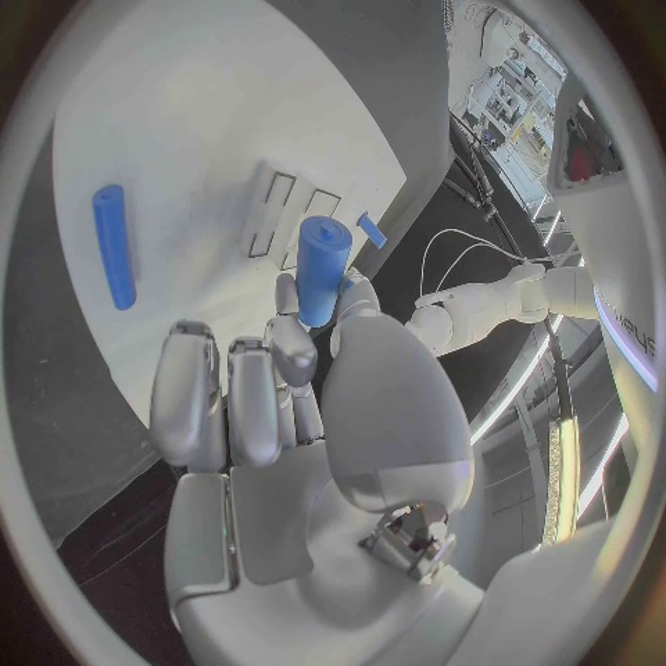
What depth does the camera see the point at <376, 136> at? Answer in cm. approximately 14.5 cm
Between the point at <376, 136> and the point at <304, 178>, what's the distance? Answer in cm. approximately 9.3 cm
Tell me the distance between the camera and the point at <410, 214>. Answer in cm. approximately 47.1 cm
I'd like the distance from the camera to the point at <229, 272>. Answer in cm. approximately 13.8 cm
